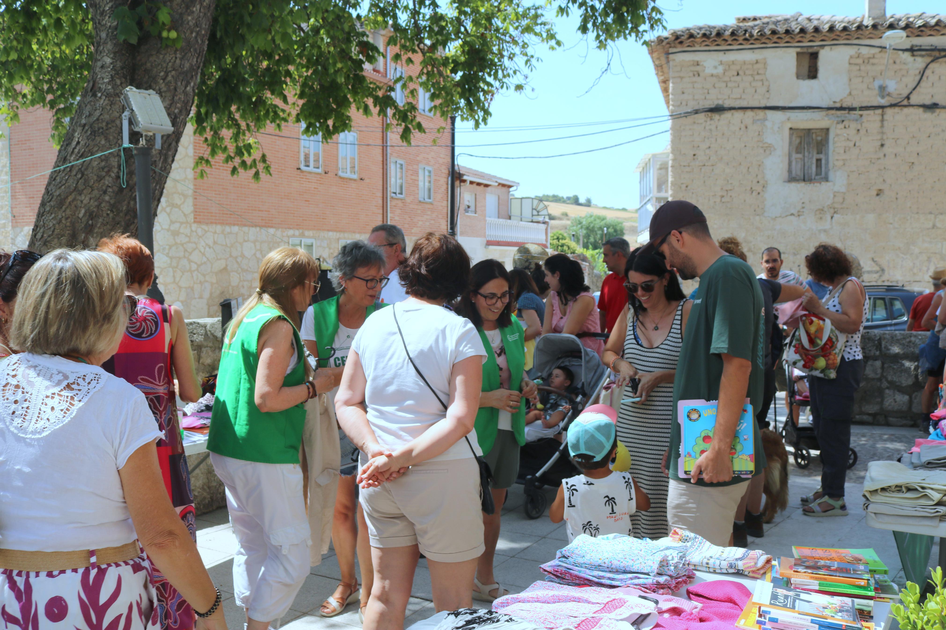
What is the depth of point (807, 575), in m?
2.326
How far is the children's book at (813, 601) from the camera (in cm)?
208.4
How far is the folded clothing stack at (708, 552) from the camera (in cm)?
243.4
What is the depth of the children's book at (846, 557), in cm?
246.7
